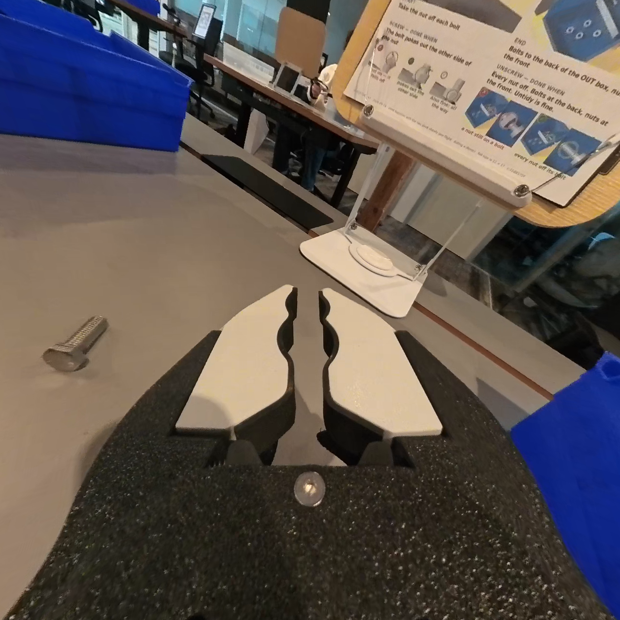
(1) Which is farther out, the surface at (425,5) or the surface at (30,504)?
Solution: The surface at (425,5).
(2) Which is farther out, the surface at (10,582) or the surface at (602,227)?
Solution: The surface at (602,227).
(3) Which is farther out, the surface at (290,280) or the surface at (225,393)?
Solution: The surface at (290,280).
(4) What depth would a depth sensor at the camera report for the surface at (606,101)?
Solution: 9.6 in.
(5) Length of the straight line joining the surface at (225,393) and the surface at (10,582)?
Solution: 4.4 in.
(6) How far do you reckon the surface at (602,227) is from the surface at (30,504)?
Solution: 168.5 in.
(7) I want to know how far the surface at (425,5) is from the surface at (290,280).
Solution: 13.1 in.
